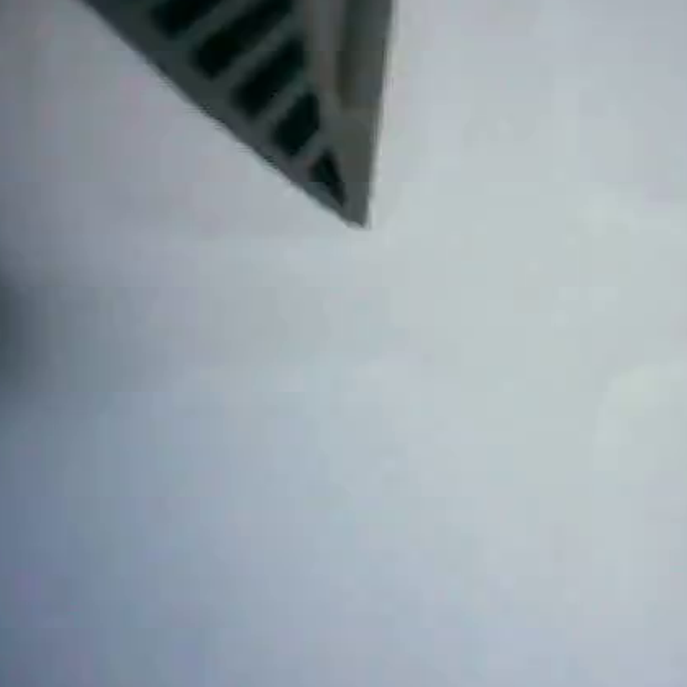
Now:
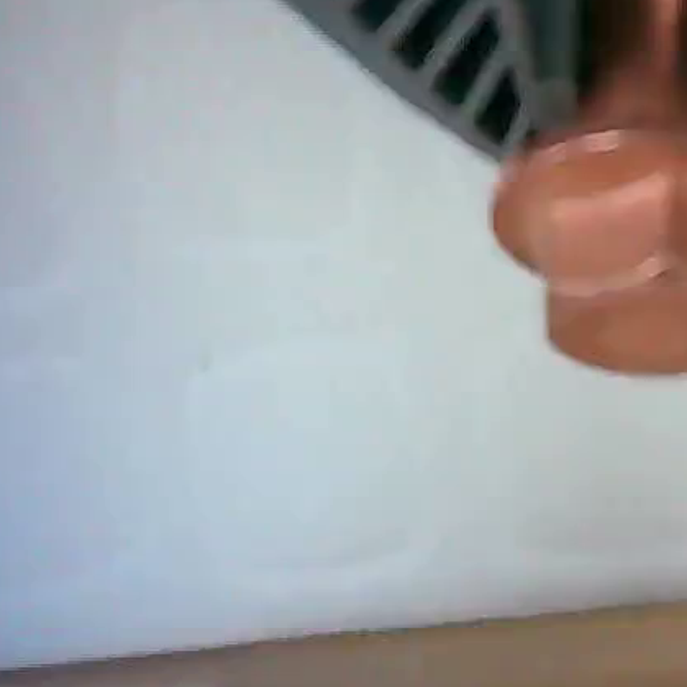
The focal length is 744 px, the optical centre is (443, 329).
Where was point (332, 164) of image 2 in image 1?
out of view
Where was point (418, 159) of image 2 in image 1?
out of view
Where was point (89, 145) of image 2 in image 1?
out of view
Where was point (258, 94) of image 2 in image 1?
out of view
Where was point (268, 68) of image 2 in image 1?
out of view
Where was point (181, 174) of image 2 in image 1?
out of view
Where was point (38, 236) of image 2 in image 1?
out of view
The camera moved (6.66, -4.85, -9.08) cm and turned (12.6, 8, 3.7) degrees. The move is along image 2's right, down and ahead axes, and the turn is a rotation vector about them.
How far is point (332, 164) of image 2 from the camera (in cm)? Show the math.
In image 1: out of view, so can't triangulate
Estimated depth ≈ 31.8 cm
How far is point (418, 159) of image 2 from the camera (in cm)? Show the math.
In image 1: out of view, so can't triangulate
Estimated depth ≈ 32.4 cm
